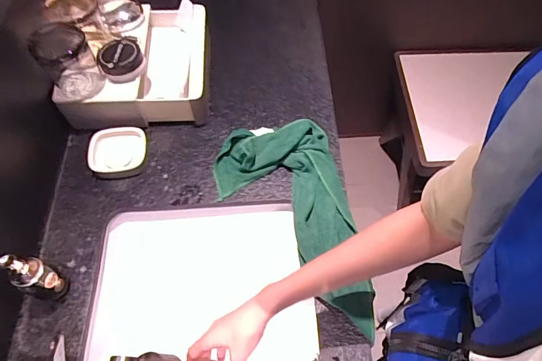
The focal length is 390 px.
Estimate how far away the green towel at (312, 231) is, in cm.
59.6
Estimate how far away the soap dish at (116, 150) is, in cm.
65.2
